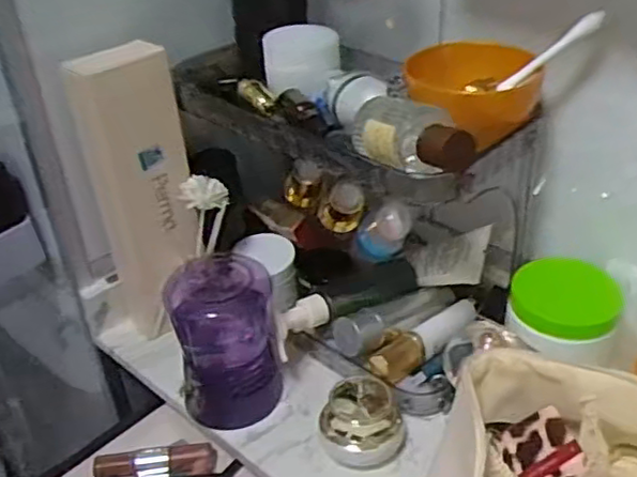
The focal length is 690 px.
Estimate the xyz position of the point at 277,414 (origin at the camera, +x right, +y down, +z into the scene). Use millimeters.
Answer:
(-36, 158, 625)

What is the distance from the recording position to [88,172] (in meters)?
0.65

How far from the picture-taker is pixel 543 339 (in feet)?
1.88

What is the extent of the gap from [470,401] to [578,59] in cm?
27.5

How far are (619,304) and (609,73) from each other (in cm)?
20.0

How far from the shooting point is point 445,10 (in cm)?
60.4

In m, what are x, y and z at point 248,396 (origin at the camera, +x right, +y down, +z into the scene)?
(-0.059, 0.134, 0.594)

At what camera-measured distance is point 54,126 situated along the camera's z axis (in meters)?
0.62

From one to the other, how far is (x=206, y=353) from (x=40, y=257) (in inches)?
9.75

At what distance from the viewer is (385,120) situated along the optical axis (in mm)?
497

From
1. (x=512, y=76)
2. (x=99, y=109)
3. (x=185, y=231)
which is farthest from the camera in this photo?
(x=185, y=231)

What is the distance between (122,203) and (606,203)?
437 mm

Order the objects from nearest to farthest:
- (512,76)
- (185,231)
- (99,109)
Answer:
(512,76)
(99,109)
(185,231)

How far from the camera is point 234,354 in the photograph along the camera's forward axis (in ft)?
1.97

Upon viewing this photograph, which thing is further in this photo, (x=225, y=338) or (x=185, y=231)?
(x=185, y=231)

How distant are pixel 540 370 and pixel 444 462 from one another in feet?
0.33

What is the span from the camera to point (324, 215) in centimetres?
68.8

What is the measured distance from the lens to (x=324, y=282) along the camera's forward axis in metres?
0.73

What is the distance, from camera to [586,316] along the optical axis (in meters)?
0.58

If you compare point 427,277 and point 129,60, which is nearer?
point 129,60

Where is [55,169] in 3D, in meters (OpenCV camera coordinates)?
(-0.237, -0.062, 0.640)

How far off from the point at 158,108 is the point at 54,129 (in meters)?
0.09

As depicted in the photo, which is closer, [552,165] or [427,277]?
[552,165]
